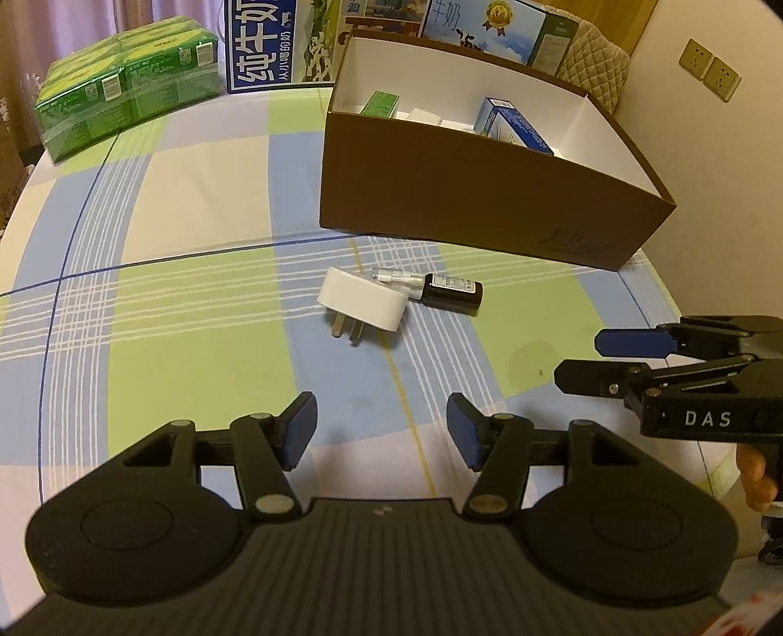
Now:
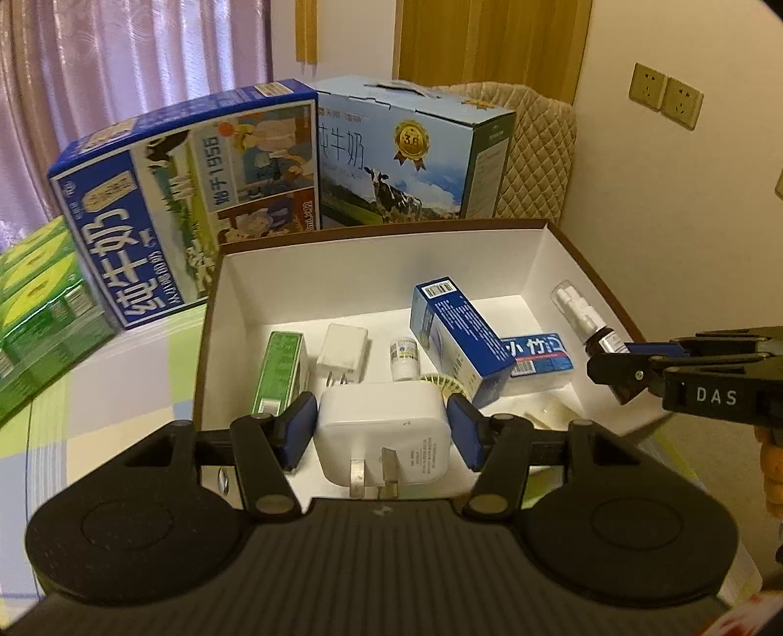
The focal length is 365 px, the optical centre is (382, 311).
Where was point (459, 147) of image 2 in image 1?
[532, 24]
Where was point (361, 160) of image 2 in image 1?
[455, 24]
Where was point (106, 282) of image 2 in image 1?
[235, 45]
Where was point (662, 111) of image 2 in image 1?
[704, 81]
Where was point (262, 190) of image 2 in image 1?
[384, 13]
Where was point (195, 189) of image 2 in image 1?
out of view
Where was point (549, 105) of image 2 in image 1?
[608, 45]
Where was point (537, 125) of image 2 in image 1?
[595, 56]
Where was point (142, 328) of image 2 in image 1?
[245, 95]
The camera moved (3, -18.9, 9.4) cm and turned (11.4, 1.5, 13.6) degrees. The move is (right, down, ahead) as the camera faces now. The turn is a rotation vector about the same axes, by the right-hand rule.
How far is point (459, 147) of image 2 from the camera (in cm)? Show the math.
Same point in image 1: (532, 24)
Lens distortion: too large to triangulate
Depth by eye ≈ 34.2 cm
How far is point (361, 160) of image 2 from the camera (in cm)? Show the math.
Same point in image 1: (455, 24)
Lens distortion: too large to triangulate
Depth by eye ≈ 43.7 cm
